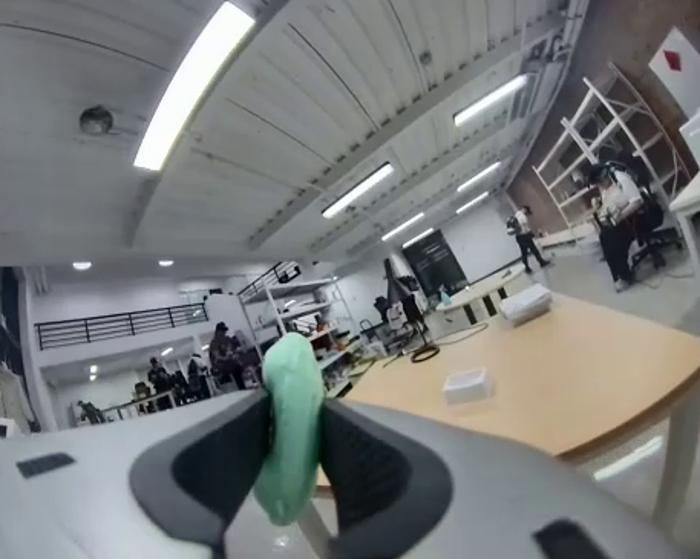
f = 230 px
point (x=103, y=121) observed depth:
66.2 centimeters
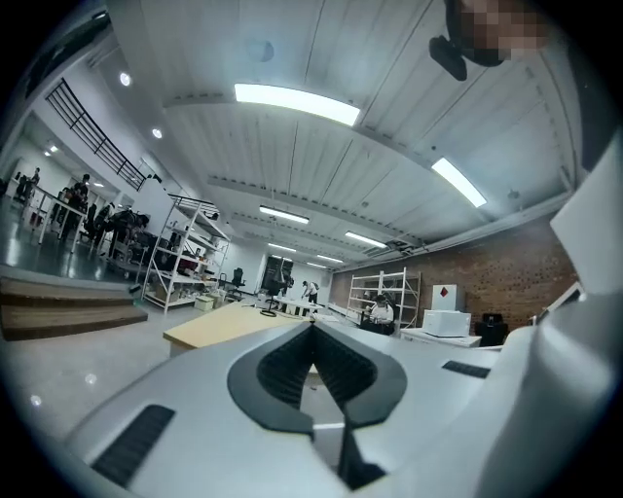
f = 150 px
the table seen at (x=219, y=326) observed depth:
65.4 centimeters
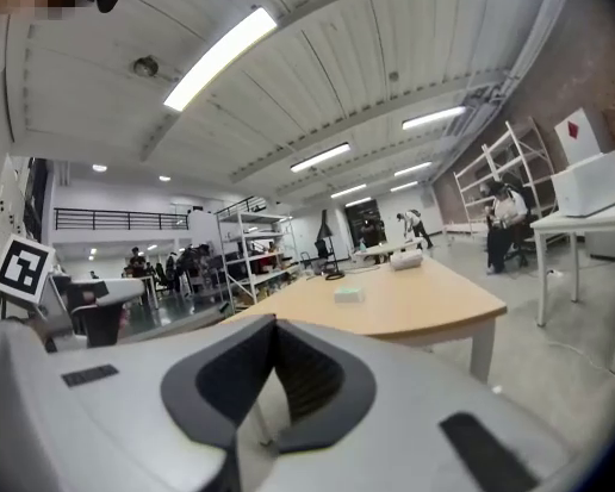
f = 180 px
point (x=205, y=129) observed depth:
205.4 centimeters
